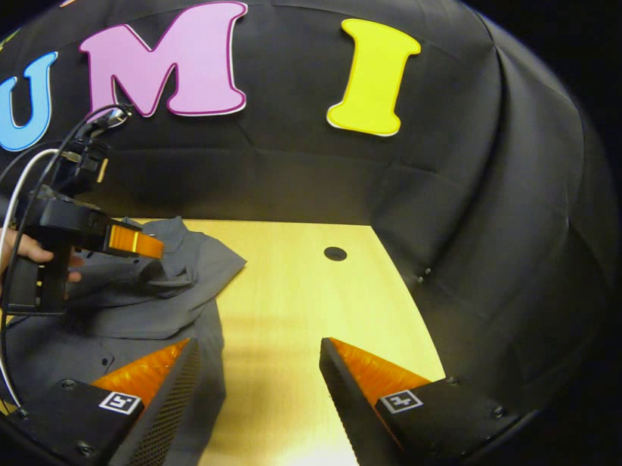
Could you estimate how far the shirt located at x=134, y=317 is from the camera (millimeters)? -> 280 mm
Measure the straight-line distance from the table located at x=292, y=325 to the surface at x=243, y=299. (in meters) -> 0.104 m
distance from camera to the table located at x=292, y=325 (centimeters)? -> 36.6 cm
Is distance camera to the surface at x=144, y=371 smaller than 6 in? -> yes
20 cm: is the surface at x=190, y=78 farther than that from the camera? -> yes
